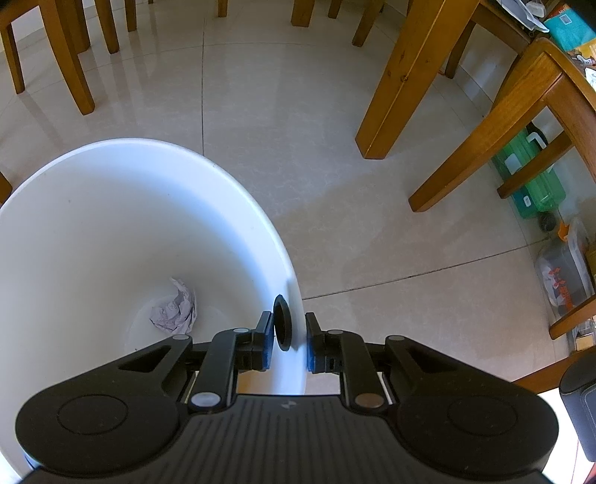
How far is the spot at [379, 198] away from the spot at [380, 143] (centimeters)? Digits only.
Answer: 10.9
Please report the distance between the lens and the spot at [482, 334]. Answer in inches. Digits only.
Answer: 17.3
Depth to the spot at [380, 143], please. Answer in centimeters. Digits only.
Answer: 48.8
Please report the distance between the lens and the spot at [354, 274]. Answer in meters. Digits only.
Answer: 0.434
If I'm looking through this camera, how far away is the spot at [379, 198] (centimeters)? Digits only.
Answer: 50.2
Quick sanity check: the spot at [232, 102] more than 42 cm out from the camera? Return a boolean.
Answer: True
